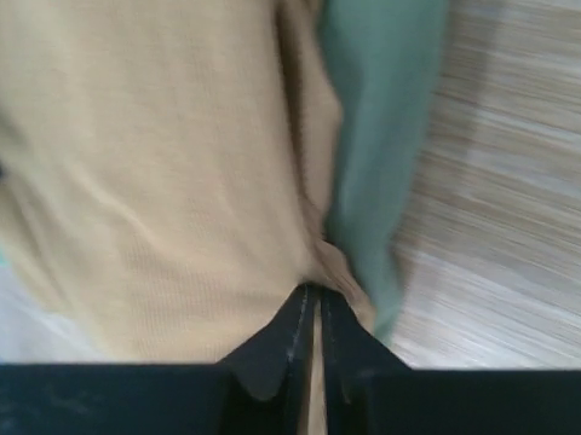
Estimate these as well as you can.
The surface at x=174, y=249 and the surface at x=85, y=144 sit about 4.4 centimetres from each other.
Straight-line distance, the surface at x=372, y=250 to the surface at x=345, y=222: 1.9 centimetres.
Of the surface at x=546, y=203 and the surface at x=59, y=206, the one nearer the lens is the surface at x=546, y=203.
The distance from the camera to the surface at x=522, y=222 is 14.1 centimetres.
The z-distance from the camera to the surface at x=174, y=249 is 16.0 centimetres.
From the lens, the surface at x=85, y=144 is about 15.8 centimetres away.
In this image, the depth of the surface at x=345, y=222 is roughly 14.2 centimetres.
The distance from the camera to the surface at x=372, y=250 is 15.5 centimetres.
